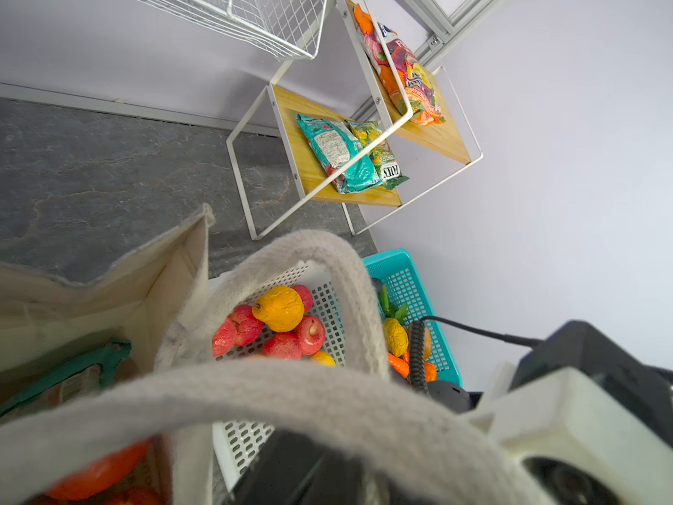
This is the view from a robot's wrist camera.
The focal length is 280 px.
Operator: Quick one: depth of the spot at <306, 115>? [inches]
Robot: I'd estimate 20.3 in.
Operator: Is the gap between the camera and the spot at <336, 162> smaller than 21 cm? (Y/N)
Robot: N.
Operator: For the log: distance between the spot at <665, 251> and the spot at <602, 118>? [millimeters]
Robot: It comes to 265 mm.
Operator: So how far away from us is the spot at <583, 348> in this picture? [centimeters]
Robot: Somewhere near 6.5 cm.
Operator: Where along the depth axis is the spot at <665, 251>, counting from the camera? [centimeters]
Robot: I'd estimate 46.6 cm.
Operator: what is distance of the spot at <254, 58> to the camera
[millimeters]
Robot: Its depth is about 533 mm.
